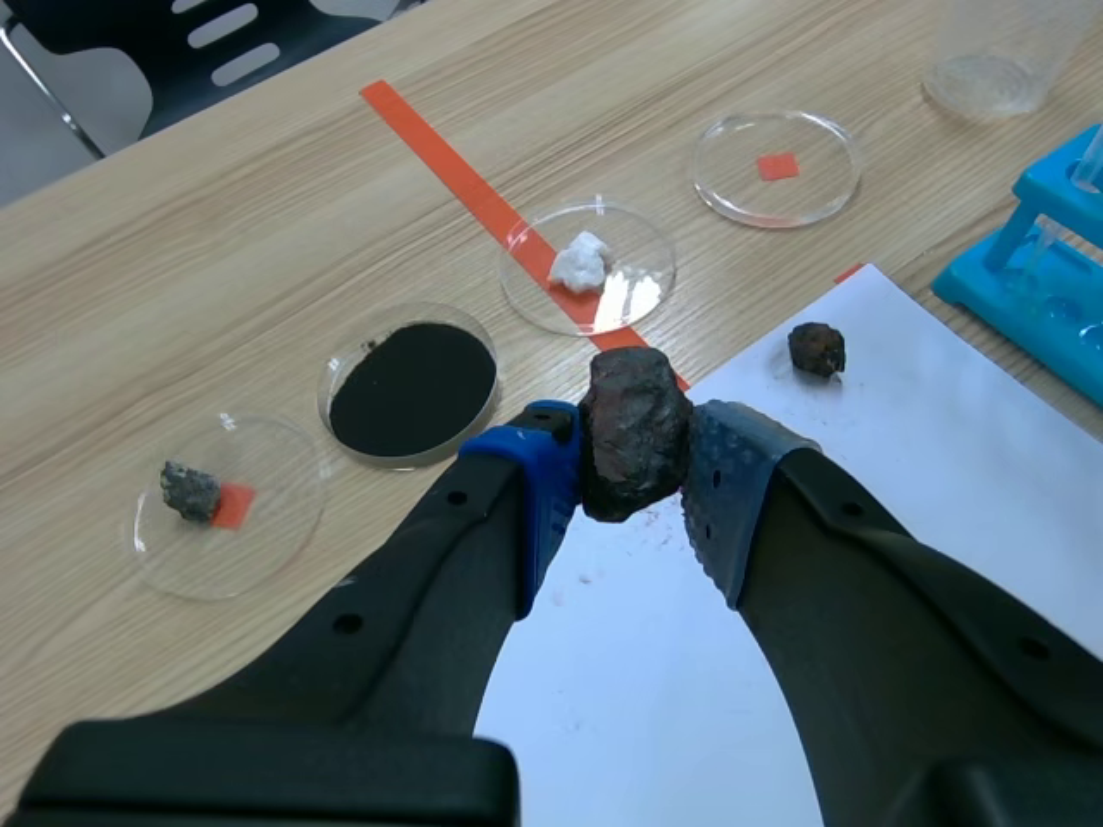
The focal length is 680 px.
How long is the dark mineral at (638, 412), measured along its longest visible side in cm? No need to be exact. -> 3 centimetres
